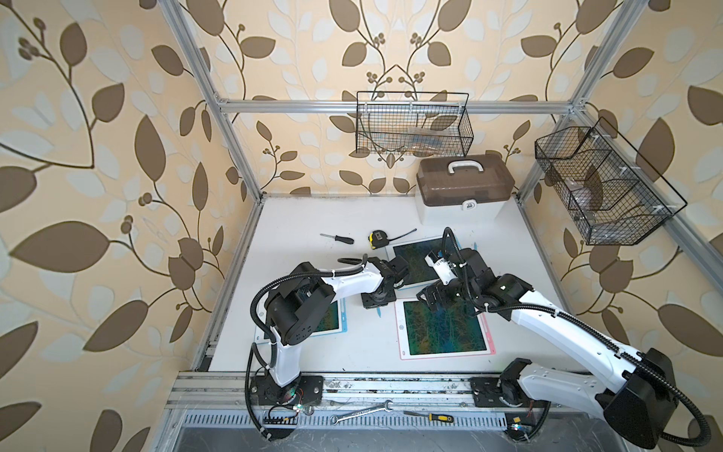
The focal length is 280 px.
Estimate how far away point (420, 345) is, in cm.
83.6
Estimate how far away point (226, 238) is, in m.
1.033
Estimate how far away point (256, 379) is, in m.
0.757
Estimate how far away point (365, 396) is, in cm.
75.2
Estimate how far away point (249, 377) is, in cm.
77.4
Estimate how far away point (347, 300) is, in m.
0.929
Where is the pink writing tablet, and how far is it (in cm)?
(452, 329), 86.5 cm
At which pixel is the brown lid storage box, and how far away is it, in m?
(450, 193), 1.092 m
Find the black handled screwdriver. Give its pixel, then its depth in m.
(349, 241), 1.061 m
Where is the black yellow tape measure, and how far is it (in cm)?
(378, 238), 104.8 cm
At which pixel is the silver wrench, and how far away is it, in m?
(335, 419), 0.721 m
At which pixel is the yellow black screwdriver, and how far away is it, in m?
(440, 417), 0.715 m
